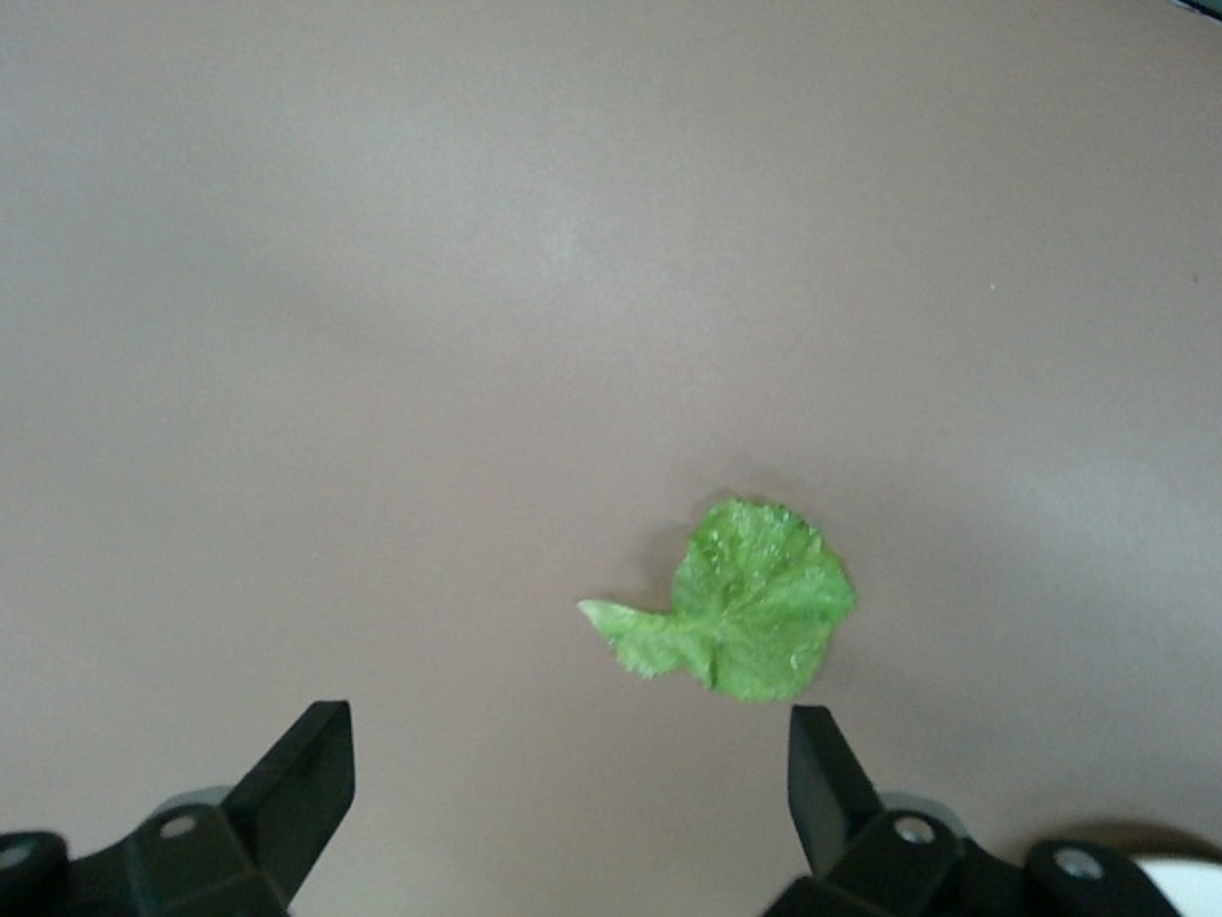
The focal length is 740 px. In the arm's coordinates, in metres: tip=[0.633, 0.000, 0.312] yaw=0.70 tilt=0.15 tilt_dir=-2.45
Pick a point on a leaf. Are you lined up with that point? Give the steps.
Leaf: at (760, 593)
Where the gripper would land: (677, 519)
Offset right in the image ≈ 0.052 m
Offset up in the image ≈ -0.044 m
Image right, in the arm's axes = (cos(yaw), sin(yaw)) = (cos(0.70), sin(0.70)) = (0.765, 0.644)
Image up, in the arm's axes = (-sin(yaw), cos(yaw)) = (-0.644, 0.765)
Move = offset right × image right + offset up × image up = 0.052 × (0.765, 0.644) + (-0.044) × (-0.644, 0.765) = (0.068, 0.000) m
Target = tip + move = (0.633, 0.000) + (0.068, 0.000) = (0.701, 0.000) m
Distance to move = √(0.068² + 0.000²) = 0.068 m
Lined up (within 0.02 m)? 0.068 ≥ 0.02, so no
